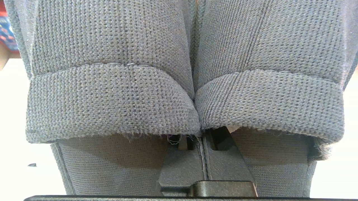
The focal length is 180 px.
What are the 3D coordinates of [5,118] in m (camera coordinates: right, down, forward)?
(-0.700, 0.074, 0.713)

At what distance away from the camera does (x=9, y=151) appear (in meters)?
0.660

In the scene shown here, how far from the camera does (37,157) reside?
0.652 meters

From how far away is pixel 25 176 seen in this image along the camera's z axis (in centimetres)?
62.5

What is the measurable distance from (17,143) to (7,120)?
0.114m

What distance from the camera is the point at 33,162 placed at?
64.8 cm

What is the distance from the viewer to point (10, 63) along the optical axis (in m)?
0.739

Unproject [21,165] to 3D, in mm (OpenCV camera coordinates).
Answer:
(-572, 235, 641)

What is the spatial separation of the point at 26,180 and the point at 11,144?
15.4cm

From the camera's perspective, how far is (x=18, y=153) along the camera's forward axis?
658mm

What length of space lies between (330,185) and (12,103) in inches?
51.38

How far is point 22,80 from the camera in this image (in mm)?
769

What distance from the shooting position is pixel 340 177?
2.249 feet

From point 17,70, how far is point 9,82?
0.100 meters

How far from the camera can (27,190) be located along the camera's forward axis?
23.92 inches

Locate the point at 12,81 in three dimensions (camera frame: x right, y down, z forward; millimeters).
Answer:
(-716, -83, 763)
